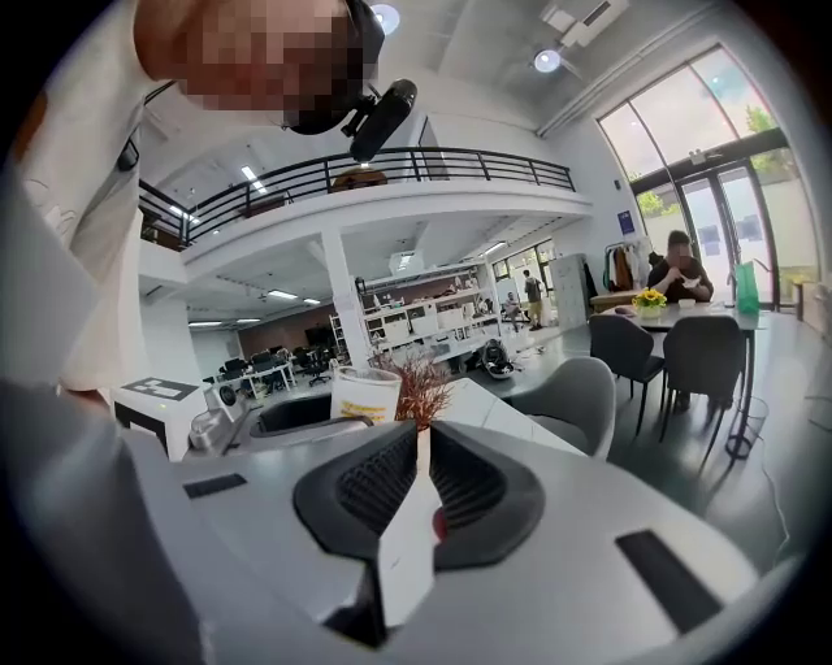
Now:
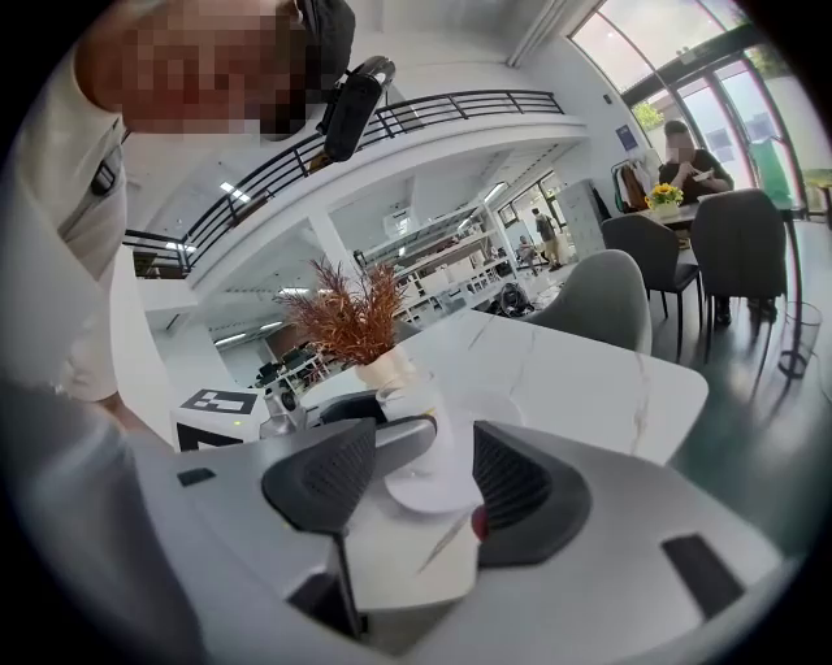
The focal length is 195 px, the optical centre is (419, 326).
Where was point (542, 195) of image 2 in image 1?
[536, 258]
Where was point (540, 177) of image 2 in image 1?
[538, 242]
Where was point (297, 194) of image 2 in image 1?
[315, 207]
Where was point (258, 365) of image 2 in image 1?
[224, 357]
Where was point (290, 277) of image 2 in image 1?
[283, 280]
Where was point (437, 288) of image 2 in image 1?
[426, 331]
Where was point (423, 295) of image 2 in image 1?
[412, 334]
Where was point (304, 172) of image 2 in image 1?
[328, 186]
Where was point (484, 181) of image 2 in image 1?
[488, 237]
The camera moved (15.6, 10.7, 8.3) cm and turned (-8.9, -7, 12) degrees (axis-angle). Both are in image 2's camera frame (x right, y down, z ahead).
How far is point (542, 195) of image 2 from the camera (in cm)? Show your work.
In image 1: (536, 258)
Lens distortion: too large to triangulate
Estimated depth ≈ 457.1 cm
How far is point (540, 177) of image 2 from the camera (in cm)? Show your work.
In image 1: (538, 242)
Lens distortion: too large to triangulate
Estimated depth ≈ 417.9 cm
